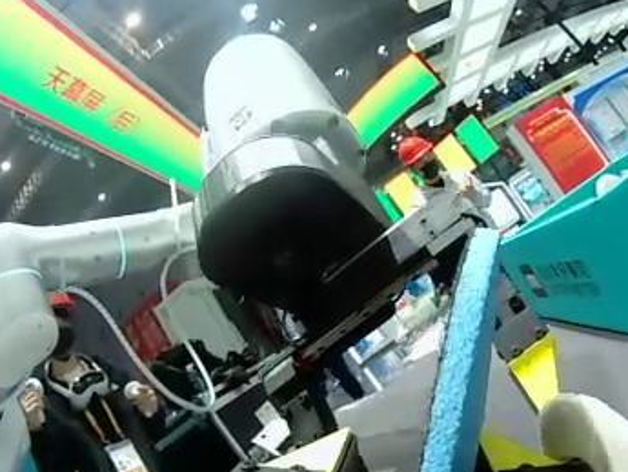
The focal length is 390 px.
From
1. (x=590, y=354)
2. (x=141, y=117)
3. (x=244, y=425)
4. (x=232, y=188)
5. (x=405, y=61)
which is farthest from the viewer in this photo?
(x=405, y=61)

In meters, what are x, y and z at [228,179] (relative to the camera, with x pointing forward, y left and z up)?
(0.145, 0.033, 0.022)

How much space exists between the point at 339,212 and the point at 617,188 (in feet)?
0.78

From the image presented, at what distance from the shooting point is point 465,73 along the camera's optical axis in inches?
312.10

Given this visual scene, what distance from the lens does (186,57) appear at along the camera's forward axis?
228.03 inches

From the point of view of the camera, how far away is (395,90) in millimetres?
7479

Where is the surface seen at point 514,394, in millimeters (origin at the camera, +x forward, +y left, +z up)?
(354, -214, -172)

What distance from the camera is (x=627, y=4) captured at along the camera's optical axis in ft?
18.67

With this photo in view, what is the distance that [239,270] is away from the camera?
162 millimetres

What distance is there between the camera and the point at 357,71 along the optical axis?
7666 millimetres

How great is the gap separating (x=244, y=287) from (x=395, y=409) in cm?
56.6

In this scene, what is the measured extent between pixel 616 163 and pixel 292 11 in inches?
258.33

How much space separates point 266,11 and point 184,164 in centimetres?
315.8

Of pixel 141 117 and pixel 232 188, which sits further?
pixel 141 117

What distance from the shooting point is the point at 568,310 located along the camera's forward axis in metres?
0.40

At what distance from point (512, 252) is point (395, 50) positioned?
322.84 inches

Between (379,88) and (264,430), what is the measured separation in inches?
281.13

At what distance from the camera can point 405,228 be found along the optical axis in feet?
0.58

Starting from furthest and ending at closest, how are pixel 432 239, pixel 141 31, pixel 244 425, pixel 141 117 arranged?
pixel 141 117 > pixel 141 31 > pixel 244 425 > pixel 432 239

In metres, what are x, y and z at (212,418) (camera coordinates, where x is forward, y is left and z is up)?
(1.897, 0.604, -0.948)

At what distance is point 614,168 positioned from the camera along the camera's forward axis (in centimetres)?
53.1

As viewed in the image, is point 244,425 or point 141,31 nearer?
point 244,425

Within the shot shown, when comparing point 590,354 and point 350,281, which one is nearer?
point 350,281
